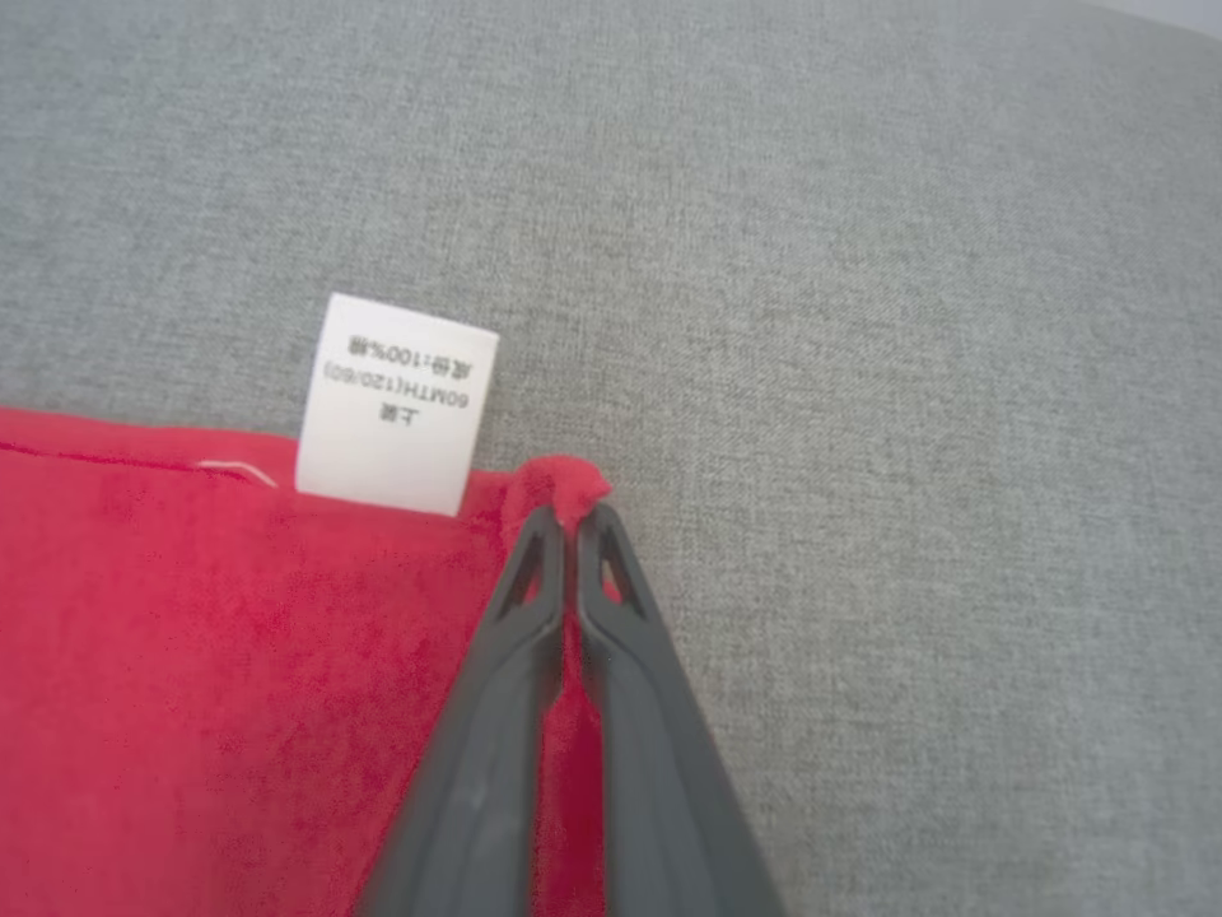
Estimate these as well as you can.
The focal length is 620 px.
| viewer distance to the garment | 4 in |
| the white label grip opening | 1 in |
